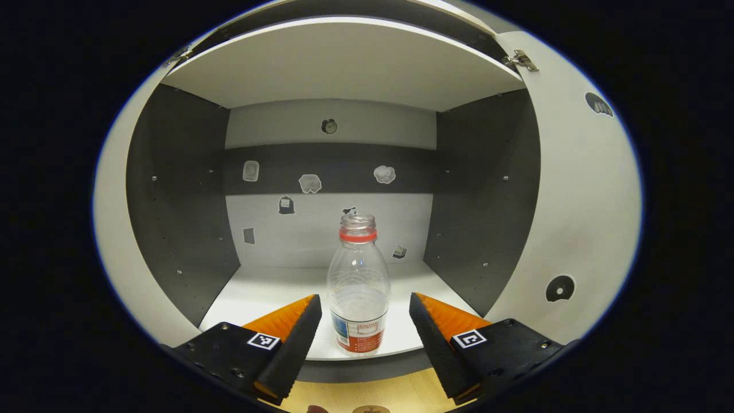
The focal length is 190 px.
How far is it from the spot at (334, 176) over to the spot at (405, 343)? I need it in cm. Answer: 39
distance from the spot at (386, 123) to the spot at (510, 127)? I need it in cm. Answer: 27
Is the spot at (293, 326) or the spot at (334, 176) the nearer one? Answer: spot at (293, 326)
What distance separates the spot at (405, 343) from the camera? I need it in cm. Answer: 21
Quick one: depth of the spot at (386, 123)? I need it in cm. Answer: 37
Seen from the camera, which is farther off, the spot at (510, 127) or the spot at (392, 160)? Answer: spot at (392, 160)
how far away is the spot at (392, 160) from the spot at (293, 326)
I need it in cm. Answer: 39
What depth does the camera see the spot at (238, 183) at? I need it in cm. Answer: 35
